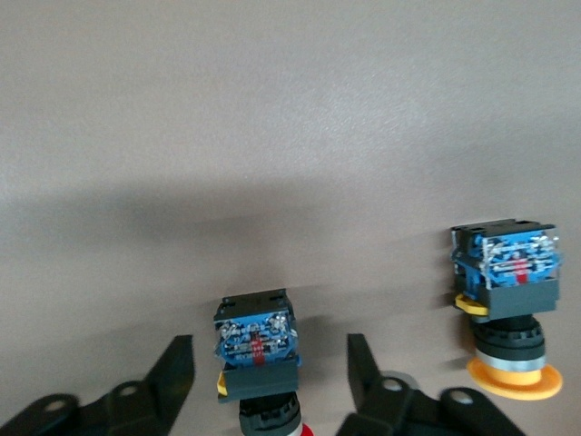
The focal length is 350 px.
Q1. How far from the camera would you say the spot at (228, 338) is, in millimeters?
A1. 147 millimeters.

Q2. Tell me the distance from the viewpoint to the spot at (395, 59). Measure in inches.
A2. Approximately 6.2 inches.

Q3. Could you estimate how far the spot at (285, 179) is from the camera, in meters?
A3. Estimated at 0.164 meters.

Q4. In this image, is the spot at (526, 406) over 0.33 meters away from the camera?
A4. no

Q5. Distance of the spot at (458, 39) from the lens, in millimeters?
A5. Approximately 158 millimeters.

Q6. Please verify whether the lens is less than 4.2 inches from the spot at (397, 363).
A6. no

